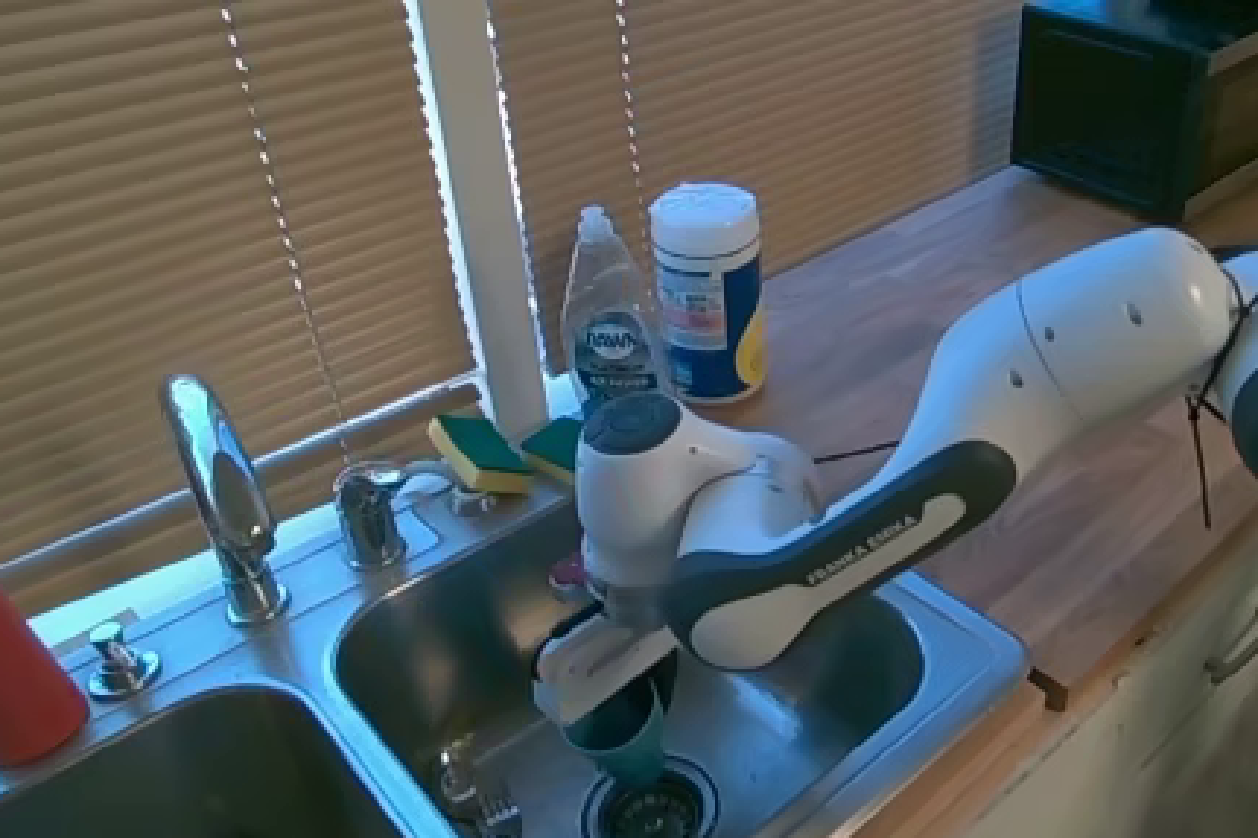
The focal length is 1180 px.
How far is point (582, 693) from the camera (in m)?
0.914
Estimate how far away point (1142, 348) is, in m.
0.703
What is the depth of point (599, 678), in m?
0.923
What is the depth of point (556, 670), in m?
0.881
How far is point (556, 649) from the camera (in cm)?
88.4
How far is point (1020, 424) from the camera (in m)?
0.728
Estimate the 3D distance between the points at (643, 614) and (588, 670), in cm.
6.7
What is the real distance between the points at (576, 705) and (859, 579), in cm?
29.7
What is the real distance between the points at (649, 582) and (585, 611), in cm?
5.8
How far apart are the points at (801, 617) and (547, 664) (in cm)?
23.4
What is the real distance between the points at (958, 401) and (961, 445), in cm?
2.8
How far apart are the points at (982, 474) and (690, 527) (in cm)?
21.6
